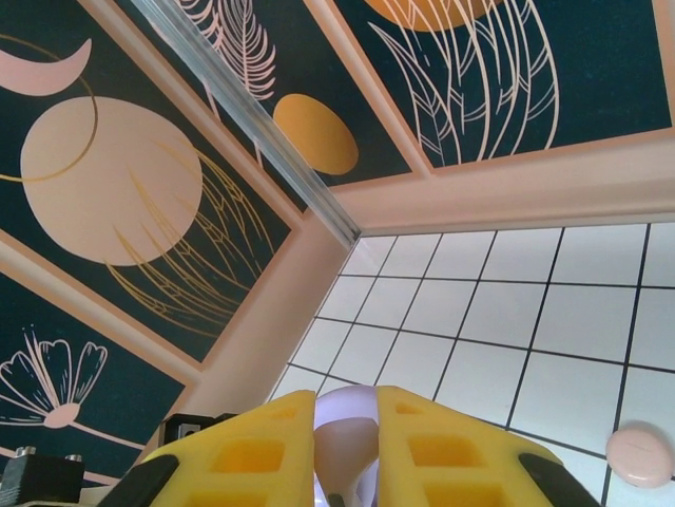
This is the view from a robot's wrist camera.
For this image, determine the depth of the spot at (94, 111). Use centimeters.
60.4 centimeters
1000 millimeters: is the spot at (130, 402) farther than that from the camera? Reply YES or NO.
NO
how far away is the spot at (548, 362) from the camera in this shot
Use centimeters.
48.1 centimeters
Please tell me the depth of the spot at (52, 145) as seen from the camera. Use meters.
0.570 meters
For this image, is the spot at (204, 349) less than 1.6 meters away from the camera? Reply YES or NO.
YES
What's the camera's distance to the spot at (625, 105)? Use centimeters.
45.7 centimeters
